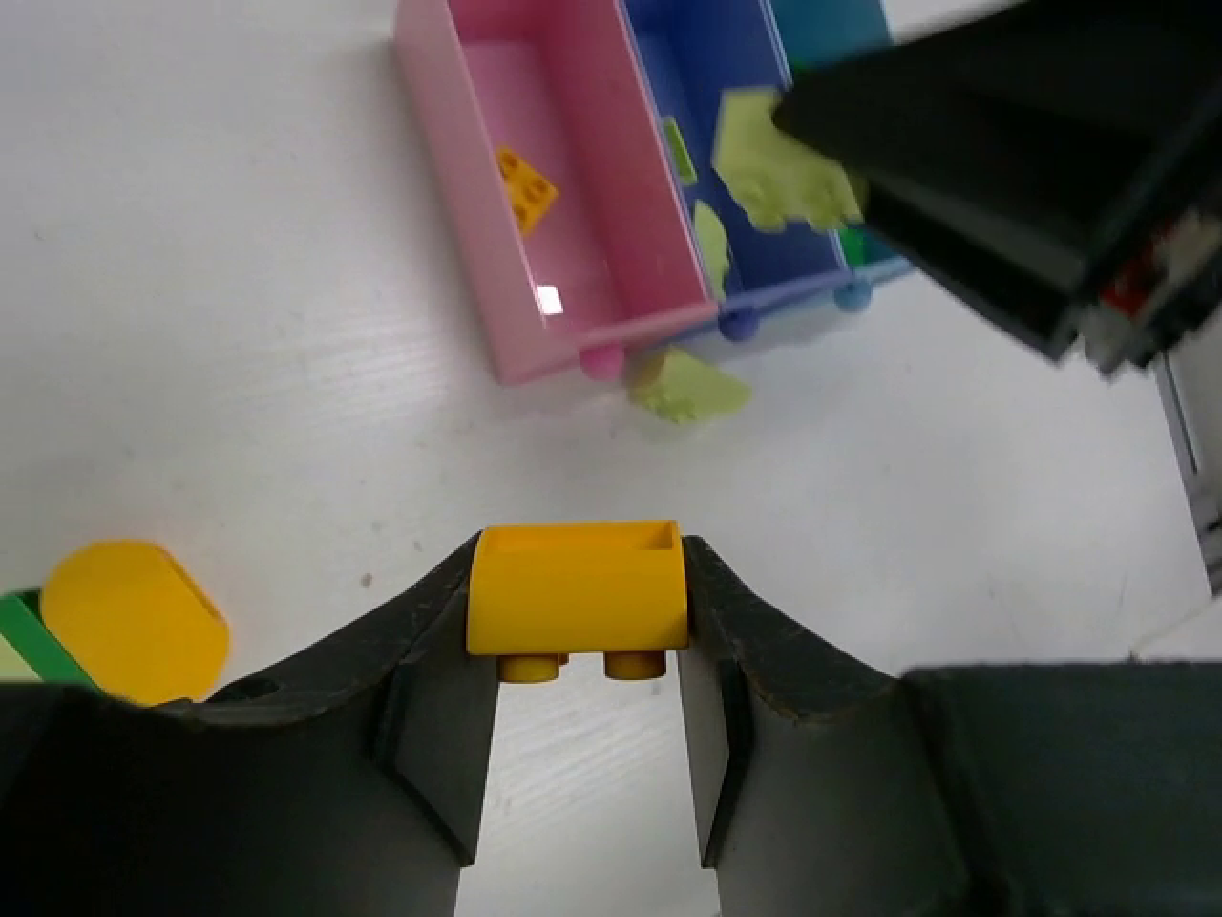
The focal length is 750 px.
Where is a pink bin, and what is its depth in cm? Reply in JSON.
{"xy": [537, 77], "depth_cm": 35.6}
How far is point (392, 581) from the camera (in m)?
0.312
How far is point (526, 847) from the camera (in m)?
0.325
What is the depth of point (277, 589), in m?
0.293
